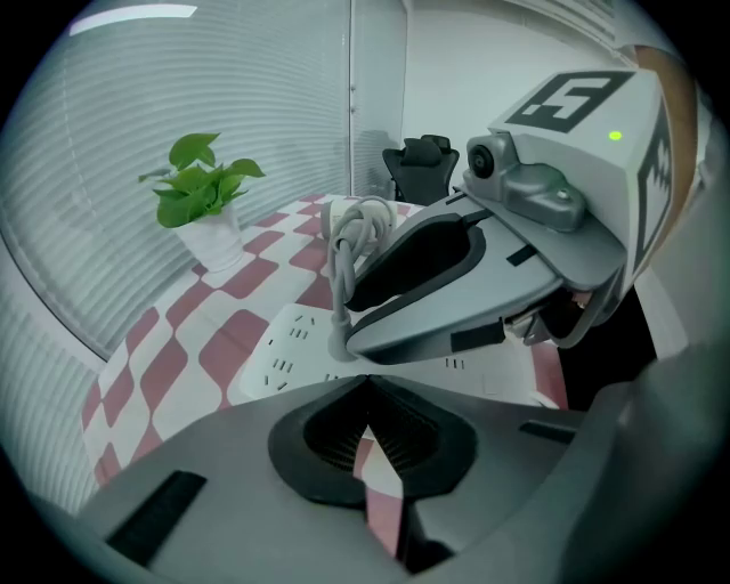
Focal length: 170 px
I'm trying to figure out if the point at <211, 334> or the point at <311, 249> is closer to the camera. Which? the point at <211, 334>
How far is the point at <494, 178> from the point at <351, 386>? 14.2 cm
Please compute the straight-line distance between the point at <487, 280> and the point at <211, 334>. 26.5 cm
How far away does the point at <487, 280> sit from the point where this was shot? 7.2 cm
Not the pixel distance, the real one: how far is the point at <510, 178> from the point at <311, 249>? 27.8 cm
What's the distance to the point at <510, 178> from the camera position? 7.0 cm
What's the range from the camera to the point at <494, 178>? 7.9 cm
